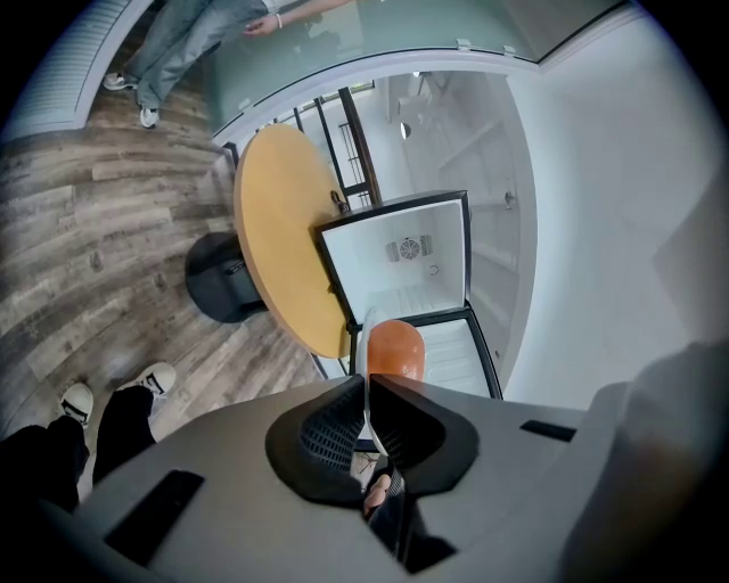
Out of the spot at (518, 216) and the spot at (468, 328), which is closer in?
=> spot at (468, 328)
Estimate how far from the lens the spot at (456, 165) is. [cm] Leave out the unit.
=> 319.1
does the spot at (325, 247) sit closer to the lens than the spot at (289, 382) does
True or false?
=> True
Is the spot at (287, 229) set back farther from the camera than the spot at (252, 346)? True or false?
=> False
Q: distance between the spot at (518, 216) and the spot at (468, 328), in cm? Leave out the unit.
=> 273.1
